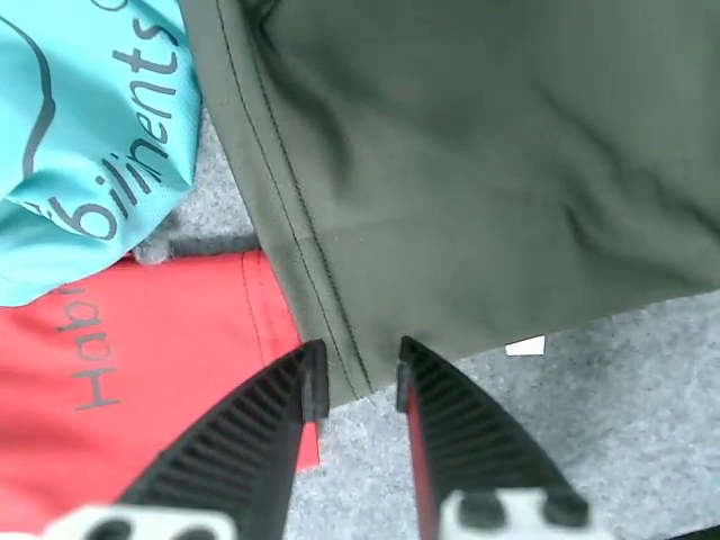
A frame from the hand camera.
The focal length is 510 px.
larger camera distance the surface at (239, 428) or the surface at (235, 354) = surface at (235, 354)
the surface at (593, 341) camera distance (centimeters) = 21.8
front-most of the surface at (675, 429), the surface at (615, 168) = surface at (615, 168)
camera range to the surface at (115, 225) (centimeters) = 15.9
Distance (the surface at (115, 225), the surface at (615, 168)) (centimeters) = 17.6
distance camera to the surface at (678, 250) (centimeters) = 19.9
